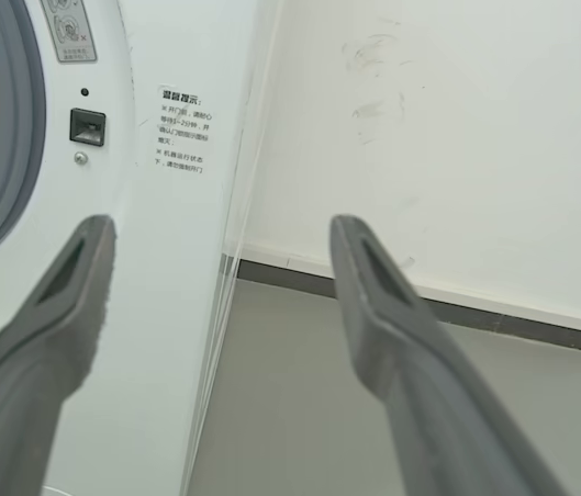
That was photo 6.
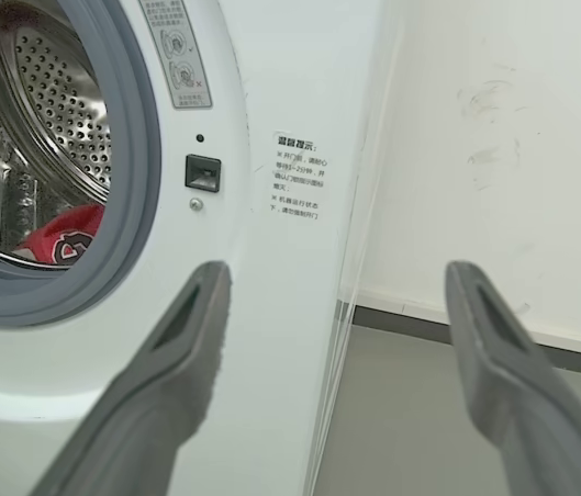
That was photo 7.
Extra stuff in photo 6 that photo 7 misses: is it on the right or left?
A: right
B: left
A
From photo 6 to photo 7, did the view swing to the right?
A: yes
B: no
B
